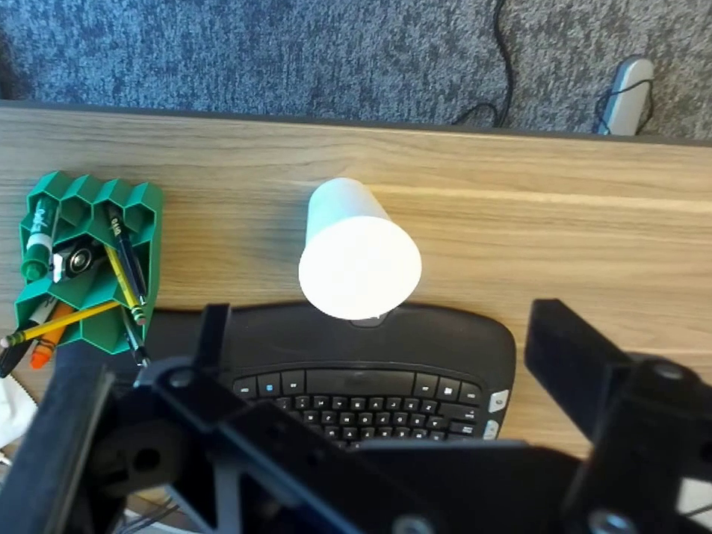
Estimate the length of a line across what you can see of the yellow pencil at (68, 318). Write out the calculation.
True span ≈ 9.7 cm
Opposite edges: (0, 344), (116, 301)
Apparent span = sqrt((116 - 0)^2 + (344 - 301)^2) = 124 px
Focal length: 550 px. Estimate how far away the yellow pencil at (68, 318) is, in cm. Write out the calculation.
Depth = focal length * true span / apparent span = 550 * 9.7 / 124 = 43.0 cm
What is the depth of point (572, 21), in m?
1.117
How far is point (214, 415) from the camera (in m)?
0.103
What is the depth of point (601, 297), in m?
0.545
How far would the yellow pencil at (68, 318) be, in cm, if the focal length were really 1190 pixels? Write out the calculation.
Depth = focal length * true span / apparent span = 1190 * 9.7 / 124 = 93.1 cm
